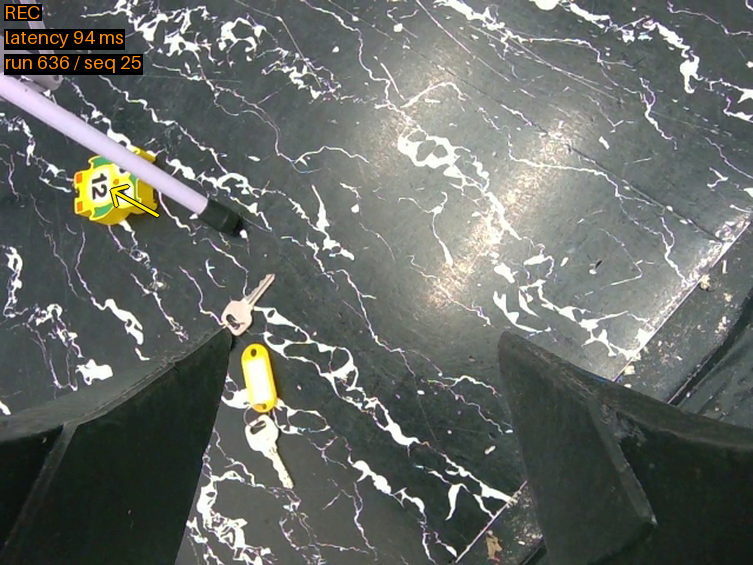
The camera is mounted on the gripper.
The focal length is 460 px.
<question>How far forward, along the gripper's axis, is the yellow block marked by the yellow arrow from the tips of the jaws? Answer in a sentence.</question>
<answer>Projected onto the approach axis, the distance from the fingertips to the yellow block marked by the yellow arrow comes to 217 millimetres.</answer>
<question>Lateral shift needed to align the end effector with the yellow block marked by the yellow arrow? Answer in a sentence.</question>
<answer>The left/right displacement of the yellow block marked by the yellow arrow relative to the tool tip is 207 millimetres to the left.</answer>
